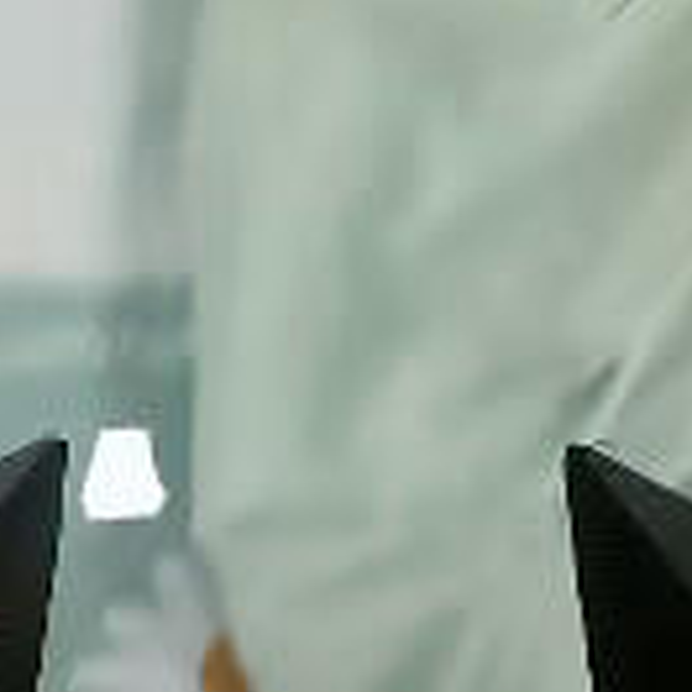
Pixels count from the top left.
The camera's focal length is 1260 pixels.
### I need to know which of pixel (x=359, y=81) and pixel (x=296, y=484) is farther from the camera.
pixel (x=296, y=484)

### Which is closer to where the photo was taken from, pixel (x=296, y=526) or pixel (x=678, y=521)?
pixel (x=678, y=521)

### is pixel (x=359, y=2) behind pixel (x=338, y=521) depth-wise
No

